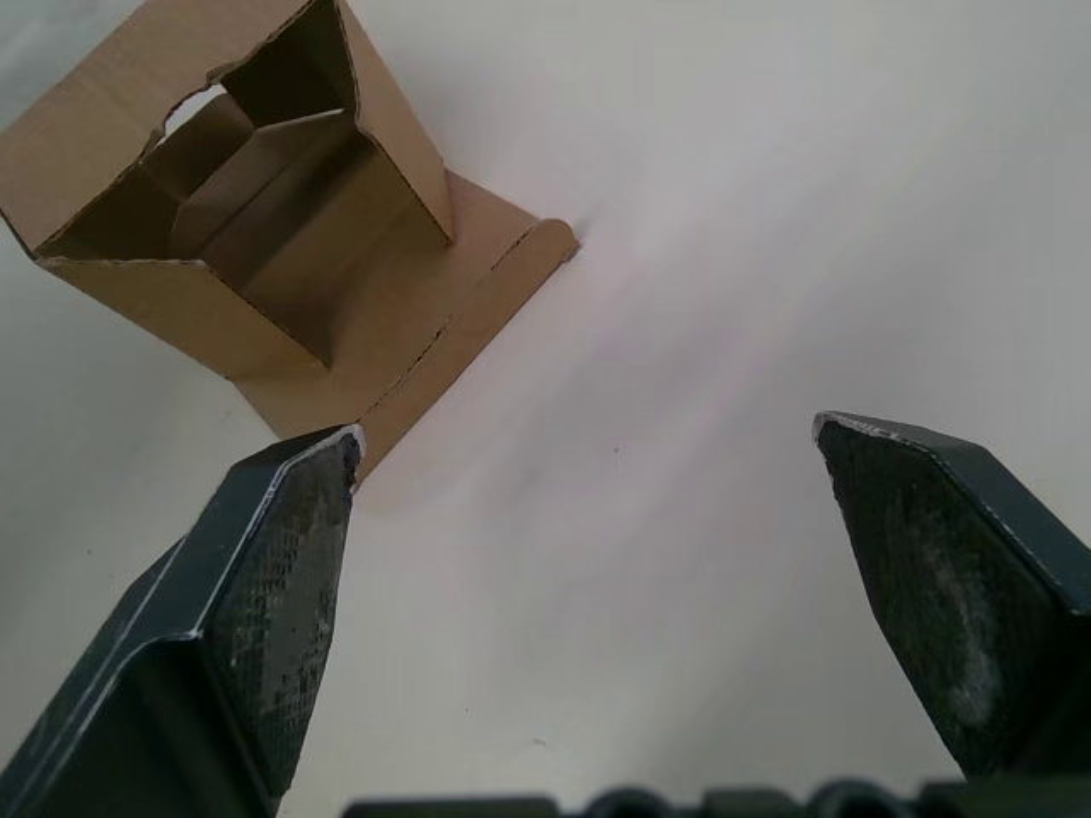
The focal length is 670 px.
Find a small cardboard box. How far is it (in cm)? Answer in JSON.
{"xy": [294, 237], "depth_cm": 22.2}
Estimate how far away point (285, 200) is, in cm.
23.1
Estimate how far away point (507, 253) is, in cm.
18.6
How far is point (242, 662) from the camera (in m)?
0.062
